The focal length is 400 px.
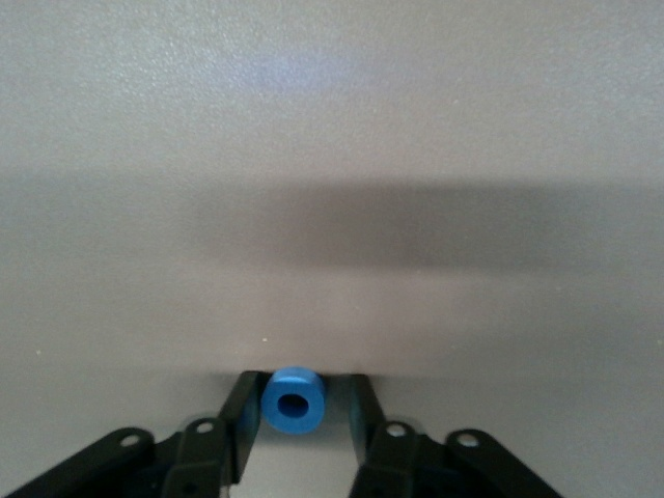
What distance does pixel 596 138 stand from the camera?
0.423 ft

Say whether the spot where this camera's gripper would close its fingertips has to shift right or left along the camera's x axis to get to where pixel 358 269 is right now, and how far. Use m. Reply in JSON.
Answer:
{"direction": "right", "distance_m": 0.019}

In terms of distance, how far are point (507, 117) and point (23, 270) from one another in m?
0.18

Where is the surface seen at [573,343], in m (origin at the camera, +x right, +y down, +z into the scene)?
(0.088, 0.035, 0.147)

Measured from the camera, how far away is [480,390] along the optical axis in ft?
0.50

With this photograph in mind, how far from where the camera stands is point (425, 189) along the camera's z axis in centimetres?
13.5

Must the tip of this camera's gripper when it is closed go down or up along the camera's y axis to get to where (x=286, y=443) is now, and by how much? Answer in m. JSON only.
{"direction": "down", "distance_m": 0.018}

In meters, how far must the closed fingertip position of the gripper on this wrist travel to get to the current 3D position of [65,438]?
0.10

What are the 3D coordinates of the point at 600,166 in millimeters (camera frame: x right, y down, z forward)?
(88, -28, 131)

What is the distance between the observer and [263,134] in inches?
5.20

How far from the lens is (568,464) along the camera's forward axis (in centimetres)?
16.0

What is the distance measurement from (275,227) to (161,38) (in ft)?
0.23

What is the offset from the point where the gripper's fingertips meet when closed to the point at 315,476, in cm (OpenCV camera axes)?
(0.3, 3.4, 0.2)

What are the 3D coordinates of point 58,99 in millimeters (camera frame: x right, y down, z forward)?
(-91, -50, 131)

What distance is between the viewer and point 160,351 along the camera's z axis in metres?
0.15

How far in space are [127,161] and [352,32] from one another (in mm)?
85

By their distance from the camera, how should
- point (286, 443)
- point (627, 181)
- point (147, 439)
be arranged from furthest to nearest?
point (286, 443) > point (627, 181) > point (147, 439)

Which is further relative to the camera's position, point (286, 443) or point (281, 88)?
point (286, 443)

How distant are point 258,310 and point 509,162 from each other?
0.331ft

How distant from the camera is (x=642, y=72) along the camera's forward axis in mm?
124

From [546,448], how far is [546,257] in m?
0.08

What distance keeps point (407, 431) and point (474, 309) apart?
0.170 feet

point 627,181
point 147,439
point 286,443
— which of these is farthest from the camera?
point 286,443

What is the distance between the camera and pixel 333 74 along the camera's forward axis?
127 millimetres

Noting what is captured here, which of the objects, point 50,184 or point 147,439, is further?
point 50,184

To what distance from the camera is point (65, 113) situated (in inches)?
5.21

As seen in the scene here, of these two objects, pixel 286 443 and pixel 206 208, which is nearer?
pixel 206 208
